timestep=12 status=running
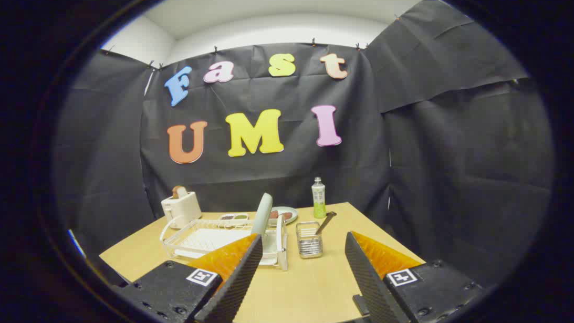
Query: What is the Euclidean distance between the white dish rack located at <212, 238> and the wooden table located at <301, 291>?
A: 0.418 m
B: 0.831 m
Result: A
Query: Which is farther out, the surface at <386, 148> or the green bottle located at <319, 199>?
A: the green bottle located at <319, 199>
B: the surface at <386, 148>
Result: B
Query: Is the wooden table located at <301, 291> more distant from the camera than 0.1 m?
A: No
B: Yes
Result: B
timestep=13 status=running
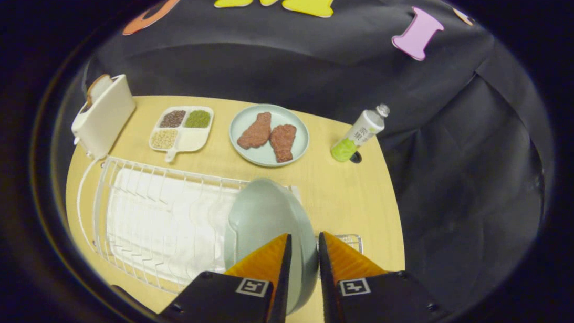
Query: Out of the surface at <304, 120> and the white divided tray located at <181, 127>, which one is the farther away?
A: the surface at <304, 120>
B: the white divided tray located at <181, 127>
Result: A
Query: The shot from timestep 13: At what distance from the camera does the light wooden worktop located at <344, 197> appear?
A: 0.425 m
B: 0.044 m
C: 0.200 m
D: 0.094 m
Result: A
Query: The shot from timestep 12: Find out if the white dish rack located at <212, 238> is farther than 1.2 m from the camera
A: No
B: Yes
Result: A
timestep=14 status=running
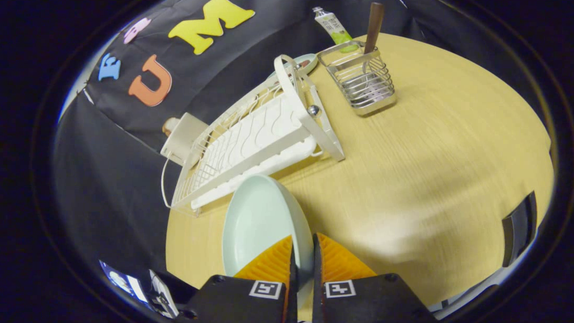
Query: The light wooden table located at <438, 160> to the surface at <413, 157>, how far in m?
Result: 0.031 m
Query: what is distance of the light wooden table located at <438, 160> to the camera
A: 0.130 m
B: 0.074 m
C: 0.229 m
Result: A
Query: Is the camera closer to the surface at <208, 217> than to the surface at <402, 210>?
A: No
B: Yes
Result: A
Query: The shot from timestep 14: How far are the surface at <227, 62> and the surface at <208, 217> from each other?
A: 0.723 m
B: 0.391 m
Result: A
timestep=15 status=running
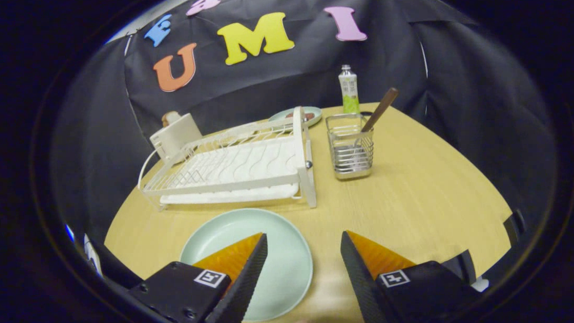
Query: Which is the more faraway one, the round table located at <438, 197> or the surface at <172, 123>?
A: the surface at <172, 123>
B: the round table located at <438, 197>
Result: A
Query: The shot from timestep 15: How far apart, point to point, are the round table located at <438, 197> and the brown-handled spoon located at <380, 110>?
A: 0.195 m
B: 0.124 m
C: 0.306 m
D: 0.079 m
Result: A
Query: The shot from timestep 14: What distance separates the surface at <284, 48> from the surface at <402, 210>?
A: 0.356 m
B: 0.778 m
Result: B
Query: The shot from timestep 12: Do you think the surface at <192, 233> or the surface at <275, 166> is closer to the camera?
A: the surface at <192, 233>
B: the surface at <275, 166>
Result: A
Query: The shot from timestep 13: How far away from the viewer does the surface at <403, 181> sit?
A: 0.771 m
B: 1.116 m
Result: A
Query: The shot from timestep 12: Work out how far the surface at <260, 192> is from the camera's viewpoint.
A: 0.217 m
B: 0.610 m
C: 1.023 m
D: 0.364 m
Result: C
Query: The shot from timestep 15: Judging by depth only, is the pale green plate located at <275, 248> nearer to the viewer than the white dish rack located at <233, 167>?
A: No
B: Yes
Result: B
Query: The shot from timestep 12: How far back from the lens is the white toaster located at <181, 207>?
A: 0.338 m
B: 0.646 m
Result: B
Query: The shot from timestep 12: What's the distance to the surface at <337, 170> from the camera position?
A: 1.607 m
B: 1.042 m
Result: B
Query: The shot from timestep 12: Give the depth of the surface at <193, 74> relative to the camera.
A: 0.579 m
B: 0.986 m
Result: B
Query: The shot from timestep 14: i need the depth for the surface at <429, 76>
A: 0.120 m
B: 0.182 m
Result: B
